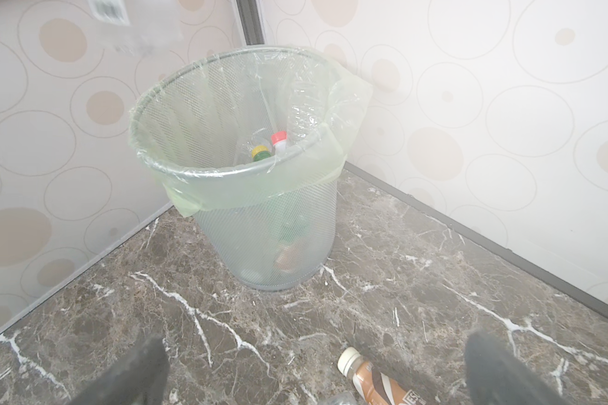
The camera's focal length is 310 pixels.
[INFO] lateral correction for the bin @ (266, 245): Left.
